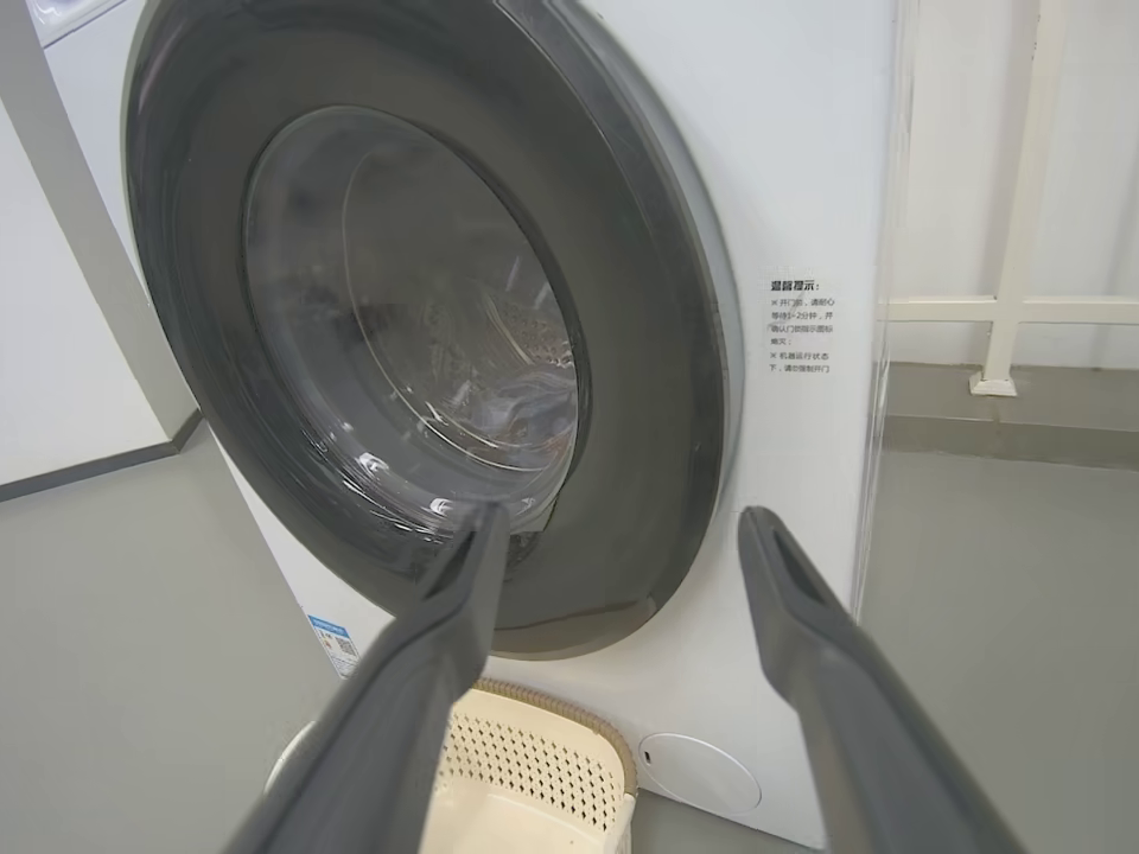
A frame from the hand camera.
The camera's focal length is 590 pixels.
[request] I want to know how far the printed notice at (802, 310) is from the camera. [meters]
[reply] 0.275 meters.
[request] Say the depth of the washing machine. [meters]
[reply] 0.251 meters.
[request] Along its longest axis, how long is the printed notice at (802, 310)? [meters]
[reply] 0.046 meters.
[request] The printed notice at (802, 310): how wide? [meters]
[reply] 0.031 meters.
